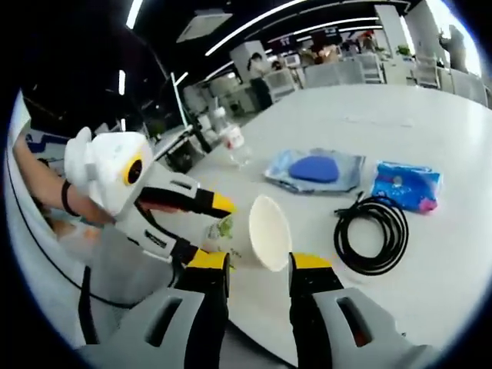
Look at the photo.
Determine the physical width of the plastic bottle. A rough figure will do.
2 inches
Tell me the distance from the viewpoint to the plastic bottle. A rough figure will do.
16 inches
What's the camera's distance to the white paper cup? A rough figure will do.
5 inches
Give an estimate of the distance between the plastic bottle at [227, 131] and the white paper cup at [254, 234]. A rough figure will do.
13 inches
